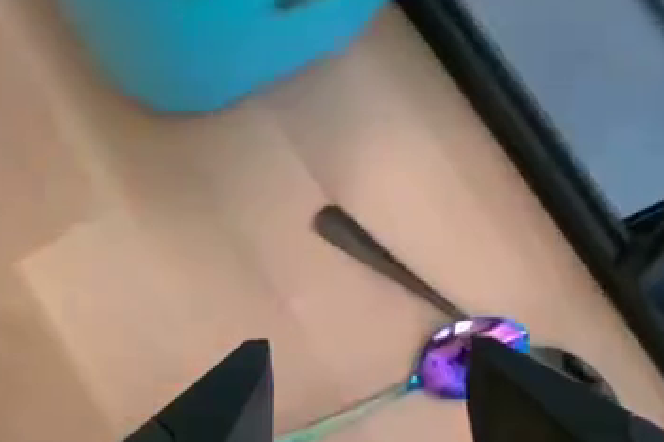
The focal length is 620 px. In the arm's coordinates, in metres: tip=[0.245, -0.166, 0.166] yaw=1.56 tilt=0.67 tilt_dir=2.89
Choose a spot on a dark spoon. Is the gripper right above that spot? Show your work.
Dark spoon: pixel (389, 267)
Going straight down, the gripper lands at: (250, 417)
Offset right in the picture: about 0.068 m
Offset up in the picture: about 0.074 m
Picture right, in the arm's axes = (cos(yaw), sin(yaw)) = (cos(1.56), sin(1.56)) = (0.011, 1.000)
Picture up, in the arm's axes = (-sin(yaw), cos(yaw)) = (-1.000, 0.011)
Move = offset right * picture right + offset up * picture up = 0.068 * (0.011, 1.000) + 0.074 * (-1.000, 0.011) = (-0.073, 0.069) m
New position = tip + move = (0.245, -0.166) + (-0.073, 0.069) = (0.172, -0.097) m
Distance to move = sqrt((-0.073)^2 + 0.069^2) = 0.100 m
Lined up (within 0.02 m)? 0.100 >= 0.02, so no
